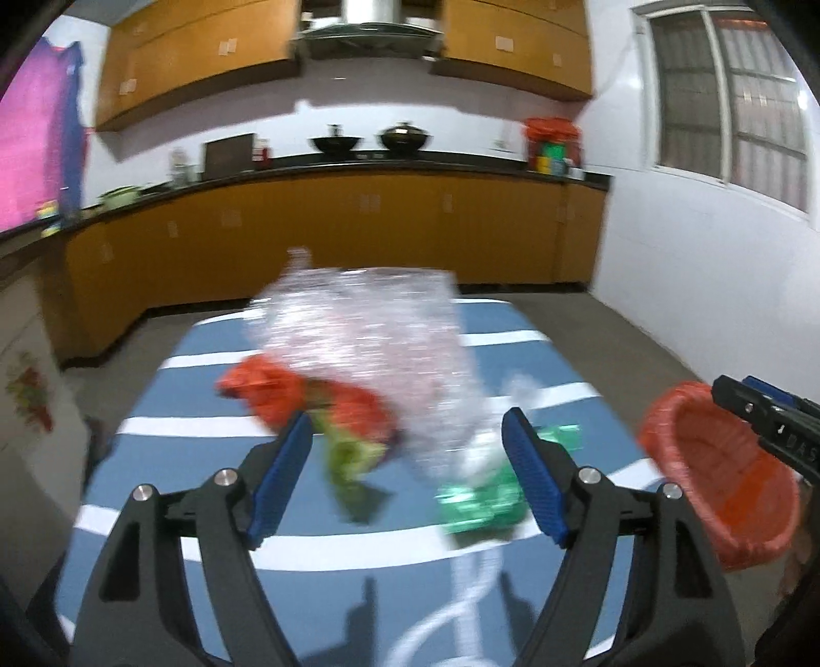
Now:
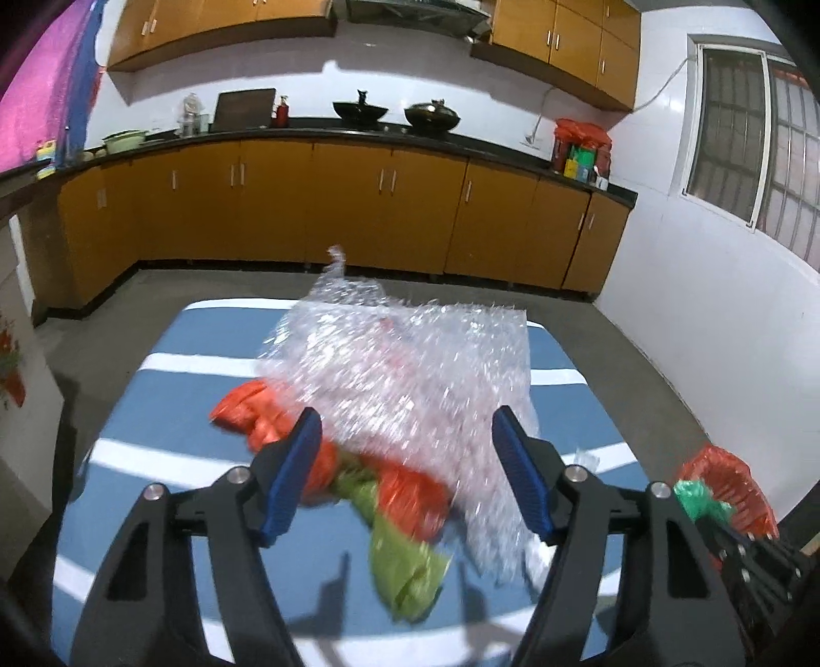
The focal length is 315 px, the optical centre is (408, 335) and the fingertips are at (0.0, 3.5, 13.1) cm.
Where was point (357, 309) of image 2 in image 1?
[321, 291]
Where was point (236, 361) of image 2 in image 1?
[236, 353]
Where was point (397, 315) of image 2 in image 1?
[353, 288]
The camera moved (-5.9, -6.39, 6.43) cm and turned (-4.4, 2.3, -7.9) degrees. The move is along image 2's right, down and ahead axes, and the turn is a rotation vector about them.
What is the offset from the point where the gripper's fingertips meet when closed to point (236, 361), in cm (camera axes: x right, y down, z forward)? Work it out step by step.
Same point in image 1: (236, 353)
Lens distortion: too large to triangulate
Depth: about 30.0 cm
Right of the camera: about -18.5 cm
Down from the camera: about 2.8 cm
Offset = (right, down, depth) - fingertips = (-18.5, 2.8, 30.0) - (0.0, 3.5, 13.1) = (-18.5, -0.7, 16.9) cm
Between the fingers? no
